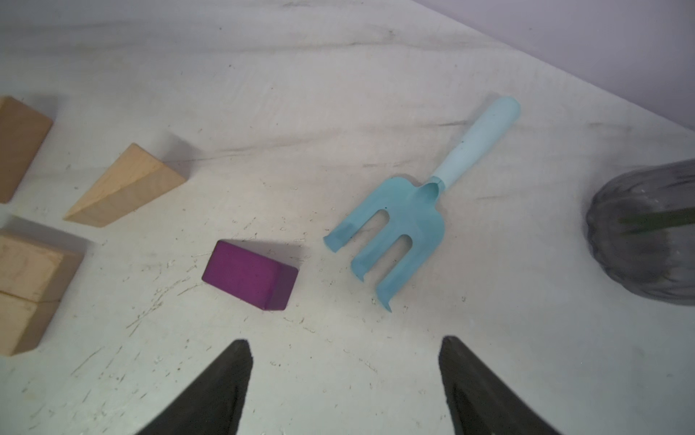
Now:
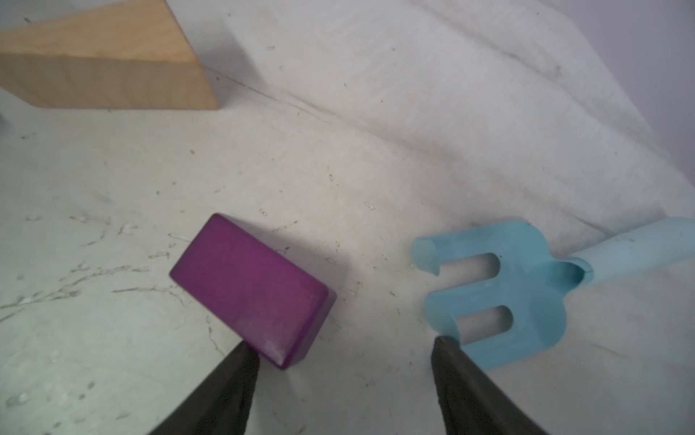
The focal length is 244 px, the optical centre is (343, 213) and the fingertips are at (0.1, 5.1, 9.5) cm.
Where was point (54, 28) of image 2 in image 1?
[98, 185]
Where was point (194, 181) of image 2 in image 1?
[192, 223]
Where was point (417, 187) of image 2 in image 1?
[319, 162]
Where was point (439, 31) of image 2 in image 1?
[297, 58]
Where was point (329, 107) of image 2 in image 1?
[247, 145]
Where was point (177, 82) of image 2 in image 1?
[160, 179]
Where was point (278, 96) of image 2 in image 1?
[215, 155]
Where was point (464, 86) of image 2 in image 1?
[327, 84]
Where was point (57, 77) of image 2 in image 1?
[107, 207]
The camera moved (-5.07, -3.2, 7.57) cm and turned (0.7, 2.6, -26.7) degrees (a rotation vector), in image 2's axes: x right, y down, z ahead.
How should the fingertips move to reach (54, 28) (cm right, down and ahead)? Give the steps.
Match in image 1: (98, 185)
Lens distortion: small
Without the rotation = (98, 185) rotated by (-0.7, -2.6, 26.7) degrees = (117, 73)
Disparity in x = 117 − 54 = 63 px
Pixels from centre = 117 − 343 = -226 px
Depth = (focal length × move right − pixels from centre × move ahead) / disparity = (244 × (-5.07) − (-226) × 7.57) / 63 = (-1237.08 − (-1710.82)) / 63 = 473.74 / 63 = 7.5 cm
Right of the camera ≈ -8.9 cm
Down from the camera ≈ -5.3 cm
Offset = (right, down, depth) − fingertips = (-8.9, -5.3, 7.5) − (0.1, 5.1, 9.5) = (-9.0, -10.4, -2.0) cm
Between the fingers? no
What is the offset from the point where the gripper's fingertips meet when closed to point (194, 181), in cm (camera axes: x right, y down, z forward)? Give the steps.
Match in image 1: (192, 223)
Lens distortion: small, but non-square pixels can throw off triangulation
Depth ≈ 10.6 cm
Right of the camera = (x − centre x) × depth / focal length = (194 − 343) × 10.6 / 244 = -6.5 cm
Down from the camera = (y − centre y) × depth / focal length = (181 − 213) × 10.6 / 244 = -1.4 cm
Offset = (right, down, depth) − fingertips = (-6.5, -1.4, 10.6) − (0.1, 5.1, 9.5) = (-6.6, -6.5, 1.1) cm
Between the fingers? no
